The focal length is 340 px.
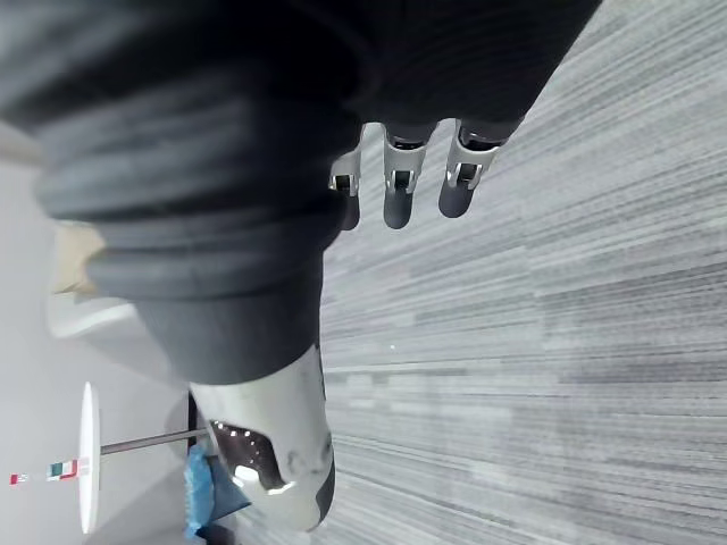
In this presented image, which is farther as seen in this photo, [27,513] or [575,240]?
[27,513]

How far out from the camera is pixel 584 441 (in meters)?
0.526

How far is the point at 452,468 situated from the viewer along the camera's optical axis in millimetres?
698

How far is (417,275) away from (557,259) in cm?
30.3

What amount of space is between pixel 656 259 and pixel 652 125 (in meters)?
0.193

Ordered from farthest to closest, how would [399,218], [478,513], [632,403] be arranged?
[478,513] → [632,403] → [399,218]

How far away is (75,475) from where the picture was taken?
3.934 feet

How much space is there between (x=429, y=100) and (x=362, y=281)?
896 millimetres

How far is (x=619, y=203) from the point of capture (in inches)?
20.21

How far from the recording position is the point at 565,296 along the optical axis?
561 millimetres

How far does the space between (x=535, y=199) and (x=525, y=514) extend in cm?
54.5

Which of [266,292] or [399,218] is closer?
[266,292]

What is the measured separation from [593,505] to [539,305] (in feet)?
1.014

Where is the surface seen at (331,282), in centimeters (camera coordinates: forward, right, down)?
(107.4, -7.8, -0.7)

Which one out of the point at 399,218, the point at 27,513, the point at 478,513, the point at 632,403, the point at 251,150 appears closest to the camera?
the point at 251,150

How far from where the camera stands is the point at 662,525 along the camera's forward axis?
44.6 centimetres

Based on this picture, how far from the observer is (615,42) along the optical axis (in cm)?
53.0

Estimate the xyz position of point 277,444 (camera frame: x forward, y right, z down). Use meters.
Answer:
(0.060, -0.014, 0.028)

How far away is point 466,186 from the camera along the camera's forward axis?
0.165m

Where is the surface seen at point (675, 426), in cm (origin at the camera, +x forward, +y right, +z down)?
(44.9, 42.2, 18.9)

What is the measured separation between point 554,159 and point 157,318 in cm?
68.8

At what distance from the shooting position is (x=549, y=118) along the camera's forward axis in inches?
23.61

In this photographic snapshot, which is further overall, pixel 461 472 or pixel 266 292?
pixel 461 472
